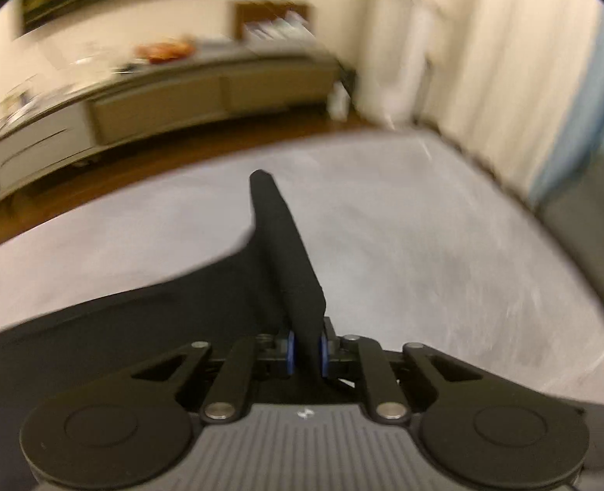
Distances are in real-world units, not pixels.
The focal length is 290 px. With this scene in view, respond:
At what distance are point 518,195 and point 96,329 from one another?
1.78m

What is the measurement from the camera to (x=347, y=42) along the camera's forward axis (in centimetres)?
148.3

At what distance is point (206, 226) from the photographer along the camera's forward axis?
302 mm

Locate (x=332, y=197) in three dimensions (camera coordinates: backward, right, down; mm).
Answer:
(-347, 36, -59)

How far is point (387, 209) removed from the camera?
34.0 cm

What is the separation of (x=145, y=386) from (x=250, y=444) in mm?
34

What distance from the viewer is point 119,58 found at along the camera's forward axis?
95.9 centimetres

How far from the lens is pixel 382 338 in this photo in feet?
0.77

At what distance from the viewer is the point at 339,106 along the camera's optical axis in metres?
1.48

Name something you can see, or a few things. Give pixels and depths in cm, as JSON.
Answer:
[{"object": "dark garment", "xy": [157, 321], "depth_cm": 20.7}, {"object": "long low sideboard", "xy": [212, 100], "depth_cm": 109.4}, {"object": "wide grey marbled counter", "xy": [440, 236], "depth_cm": 31.9}]

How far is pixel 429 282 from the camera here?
0.27 m

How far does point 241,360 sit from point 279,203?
0.12 meters

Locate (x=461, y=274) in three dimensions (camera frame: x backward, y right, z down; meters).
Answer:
(-0.283, 0.175, 0.031)

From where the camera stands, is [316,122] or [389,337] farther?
[316,122]

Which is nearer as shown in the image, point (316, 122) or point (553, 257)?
point (553, 257)

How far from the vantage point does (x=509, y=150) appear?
122.7 centimetres

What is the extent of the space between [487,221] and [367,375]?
0.37m

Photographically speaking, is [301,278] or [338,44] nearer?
[301,278]
